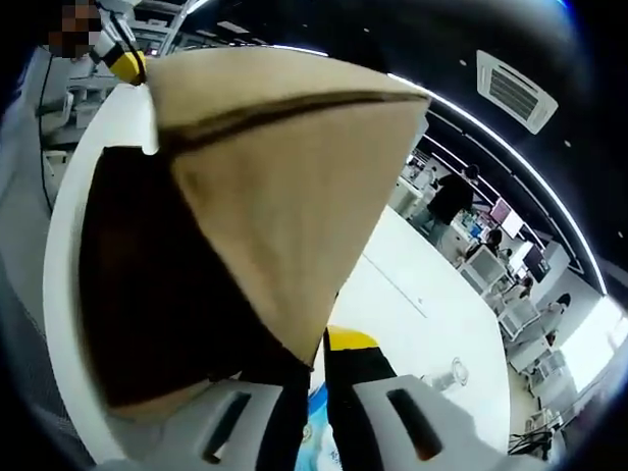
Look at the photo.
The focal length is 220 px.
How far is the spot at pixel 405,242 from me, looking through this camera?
The camera is separated from the spot at pixel 405,242 by 0.72 m.

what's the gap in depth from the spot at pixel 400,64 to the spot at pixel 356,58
The additional distance from the camera to the spot at pixel 356,58, beyond the spot at pixel 400,64, is 0.70 m.

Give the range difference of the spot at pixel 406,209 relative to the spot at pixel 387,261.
The depth of the spot at pixel 406,209 exceeds that of the spot at pixel 387,261 by 2.65 m.

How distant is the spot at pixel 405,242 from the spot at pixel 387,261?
The distance of the spot at pixel 387,261 from the spot at pixel 405,242 is about 0.25 m.

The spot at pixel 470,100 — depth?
Judging by eye, the spot at pixel 470,100 is 2.27 m from the camera.

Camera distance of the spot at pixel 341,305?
Along the camera's viewing axis, the spot at pixel 341,305 is 0.32 m out.

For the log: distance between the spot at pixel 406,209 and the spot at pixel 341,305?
Measured in 3D, the distance from the spot at pixel 406,209 to the spot at pixel 341,305 is 3.23 m.

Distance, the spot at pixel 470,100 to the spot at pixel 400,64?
The spot at pixel 470,100 and the spot at pixel 400,64 are 1.45 m apart.

